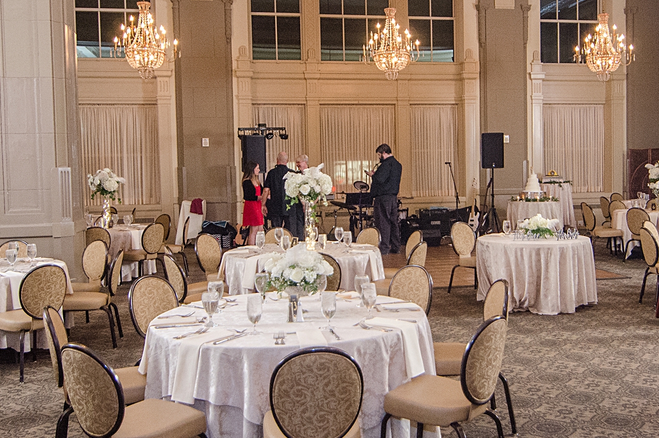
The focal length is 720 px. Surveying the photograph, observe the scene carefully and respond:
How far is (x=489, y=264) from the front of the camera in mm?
8105

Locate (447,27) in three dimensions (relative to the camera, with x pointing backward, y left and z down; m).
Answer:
(-15.30, -2.55, -4.13)

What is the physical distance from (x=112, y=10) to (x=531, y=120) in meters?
8.79

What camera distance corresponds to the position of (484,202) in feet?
49.3

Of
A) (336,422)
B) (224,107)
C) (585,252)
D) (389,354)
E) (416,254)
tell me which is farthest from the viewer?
(224,107)

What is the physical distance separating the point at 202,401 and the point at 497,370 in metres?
1.53

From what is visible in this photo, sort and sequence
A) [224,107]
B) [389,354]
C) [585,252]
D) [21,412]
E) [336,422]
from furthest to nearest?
[224,107] > [585,252] > [21,412] > [389,354] > [336,422]

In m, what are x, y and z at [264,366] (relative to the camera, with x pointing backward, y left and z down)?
(-3.63, 0.31, 0.72)

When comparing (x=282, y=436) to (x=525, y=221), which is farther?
(x=525, y=221)

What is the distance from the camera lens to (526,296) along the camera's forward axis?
25.9ft

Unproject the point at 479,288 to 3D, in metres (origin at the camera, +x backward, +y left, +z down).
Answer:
(-8.51, -1.79, 0.82)

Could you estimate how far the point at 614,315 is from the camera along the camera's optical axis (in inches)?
303

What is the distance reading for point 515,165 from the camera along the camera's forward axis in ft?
49.8

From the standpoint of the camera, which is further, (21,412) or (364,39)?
(364,39)

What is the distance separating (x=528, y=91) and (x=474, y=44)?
1.55 metres

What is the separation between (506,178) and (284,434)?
12.8 m

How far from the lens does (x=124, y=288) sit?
33.6 feet

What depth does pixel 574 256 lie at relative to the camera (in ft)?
26.0

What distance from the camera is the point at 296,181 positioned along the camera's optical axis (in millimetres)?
6513

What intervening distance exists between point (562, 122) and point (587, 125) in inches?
23.6

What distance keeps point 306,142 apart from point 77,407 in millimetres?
11782

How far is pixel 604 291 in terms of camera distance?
355 inches

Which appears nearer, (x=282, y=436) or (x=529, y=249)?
(x=282, y=436)
